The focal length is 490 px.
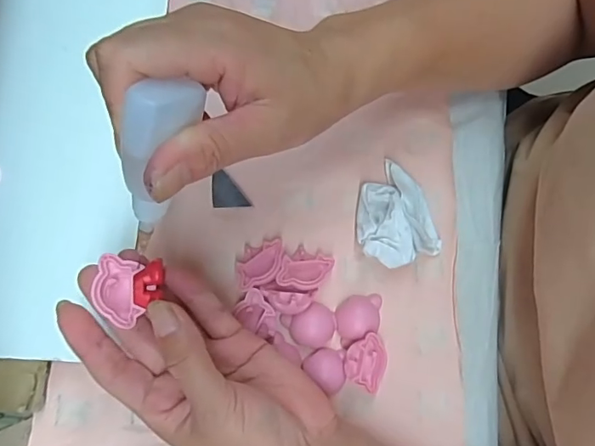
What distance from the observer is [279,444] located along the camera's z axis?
235 mm

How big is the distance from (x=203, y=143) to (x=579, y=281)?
0.20m

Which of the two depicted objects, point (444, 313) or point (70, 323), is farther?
point (444, 313)

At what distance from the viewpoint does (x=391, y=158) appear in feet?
1.10

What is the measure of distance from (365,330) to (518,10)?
20.8cm

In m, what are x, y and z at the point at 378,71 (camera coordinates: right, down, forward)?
(0.043, -0.079, 0.254)

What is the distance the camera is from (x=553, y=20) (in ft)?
0.91

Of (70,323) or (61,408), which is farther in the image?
(61,408)

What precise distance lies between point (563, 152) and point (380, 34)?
4.57 inches

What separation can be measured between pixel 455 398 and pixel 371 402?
2.12 inches

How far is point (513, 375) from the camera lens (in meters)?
0.32

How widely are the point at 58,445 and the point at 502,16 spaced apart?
363mm

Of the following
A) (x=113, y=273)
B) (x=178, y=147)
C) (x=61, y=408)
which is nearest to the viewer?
(x=178, y=147)

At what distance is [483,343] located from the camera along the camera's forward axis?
31.7 centimetres

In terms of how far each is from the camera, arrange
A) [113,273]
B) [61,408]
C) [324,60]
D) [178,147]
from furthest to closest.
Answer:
[61,408]
[113,273]
[324,60]
[178,147]

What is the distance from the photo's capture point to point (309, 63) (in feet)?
0.73

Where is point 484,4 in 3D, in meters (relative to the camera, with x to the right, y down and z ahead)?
(0.107, -0.124, 0.275)

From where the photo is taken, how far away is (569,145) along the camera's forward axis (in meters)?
0.25

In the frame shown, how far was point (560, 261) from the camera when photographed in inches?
10.04

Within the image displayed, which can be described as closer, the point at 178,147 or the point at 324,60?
the point at 178,147

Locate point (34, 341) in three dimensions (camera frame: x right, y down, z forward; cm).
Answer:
(-15.6, 7.1, 30.3)

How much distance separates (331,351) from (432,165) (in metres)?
0.14

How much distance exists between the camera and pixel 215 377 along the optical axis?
238 millimetres
